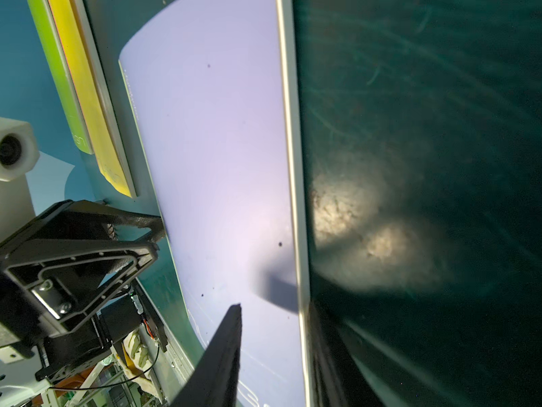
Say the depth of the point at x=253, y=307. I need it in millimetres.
124 millimetres.
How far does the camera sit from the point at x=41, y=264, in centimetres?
13.7 centimetres.
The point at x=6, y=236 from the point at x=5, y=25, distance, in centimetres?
54.5 centimetres.
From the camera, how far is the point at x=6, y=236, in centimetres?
14.8 centimetres.
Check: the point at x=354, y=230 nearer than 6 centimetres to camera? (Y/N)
N.
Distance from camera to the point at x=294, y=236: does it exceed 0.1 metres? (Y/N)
N.
